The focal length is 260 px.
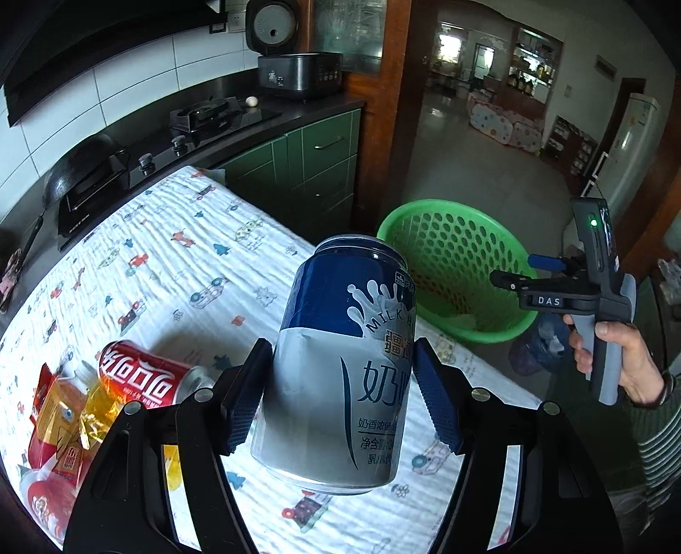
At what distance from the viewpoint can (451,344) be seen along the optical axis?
9.92 inches

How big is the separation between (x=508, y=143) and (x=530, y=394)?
3883 millimetres

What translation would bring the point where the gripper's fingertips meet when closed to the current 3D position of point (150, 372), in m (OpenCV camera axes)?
(-0.148, 0.040, 0.021)

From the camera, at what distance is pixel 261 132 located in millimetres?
625

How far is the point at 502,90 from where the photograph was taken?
3022 mm

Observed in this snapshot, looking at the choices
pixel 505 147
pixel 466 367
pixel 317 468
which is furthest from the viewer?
pixel 505 147

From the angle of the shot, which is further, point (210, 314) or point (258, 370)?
point (210, 314)

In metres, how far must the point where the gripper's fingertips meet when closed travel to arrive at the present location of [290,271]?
0.186

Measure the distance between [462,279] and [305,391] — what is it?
508 millimetres

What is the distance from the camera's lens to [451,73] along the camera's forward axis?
410.0 cm

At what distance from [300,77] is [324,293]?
0.938 meters

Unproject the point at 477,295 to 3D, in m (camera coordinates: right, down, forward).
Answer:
(0.276, 0.042, 0.490)

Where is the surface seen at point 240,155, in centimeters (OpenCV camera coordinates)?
(-27.3, -31.9, 61.3)

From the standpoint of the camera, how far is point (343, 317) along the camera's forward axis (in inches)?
3.90

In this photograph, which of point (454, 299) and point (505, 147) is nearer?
point (454, 299)

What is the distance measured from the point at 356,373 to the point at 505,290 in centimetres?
42.6

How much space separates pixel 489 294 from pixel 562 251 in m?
1.847

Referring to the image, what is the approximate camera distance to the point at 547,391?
2.894 ft

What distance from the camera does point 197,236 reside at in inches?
13.08

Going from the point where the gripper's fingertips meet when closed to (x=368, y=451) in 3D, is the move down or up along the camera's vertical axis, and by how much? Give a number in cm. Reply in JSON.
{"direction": "down", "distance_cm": 2.8}

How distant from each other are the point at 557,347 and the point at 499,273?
1.039m

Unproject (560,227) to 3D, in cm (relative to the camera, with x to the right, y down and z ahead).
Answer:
(197.9, -42.9, 175.0)

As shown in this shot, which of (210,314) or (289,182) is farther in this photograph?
(289,182)

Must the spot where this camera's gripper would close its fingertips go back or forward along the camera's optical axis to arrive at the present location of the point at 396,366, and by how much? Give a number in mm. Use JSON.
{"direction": "back", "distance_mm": 34}

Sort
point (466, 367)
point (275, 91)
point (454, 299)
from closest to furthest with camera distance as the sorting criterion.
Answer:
1. point (466, 367)
2. point (454, 299)
3. point (275, 91)

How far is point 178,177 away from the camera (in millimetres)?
435

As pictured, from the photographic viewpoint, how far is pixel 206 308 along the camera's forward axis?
26.3 cm
